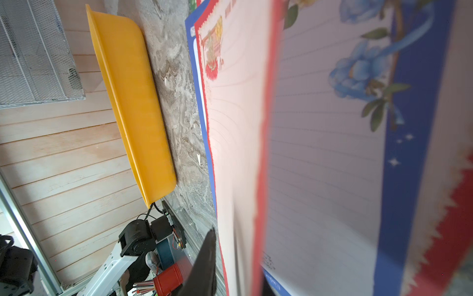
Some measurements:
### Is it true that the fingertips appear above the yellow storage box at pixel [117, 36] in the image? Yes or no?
No.

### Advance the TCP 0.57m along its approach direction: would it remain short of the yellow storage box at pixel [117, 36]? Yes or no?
no

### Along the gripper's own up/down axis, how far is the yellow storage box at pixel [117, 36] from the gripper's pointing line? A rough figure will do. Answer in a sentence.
The up/down move of the end effector in its own frame that lines it up with the yellow storage box at pixel [117, 36] is 0.12m up.

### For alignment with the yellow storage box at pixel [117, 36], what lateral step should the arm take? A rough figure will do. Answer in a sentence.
The left-right offset of the yellow storage box at pixel [117, 36] with respect to the end effector is 0.17m left.

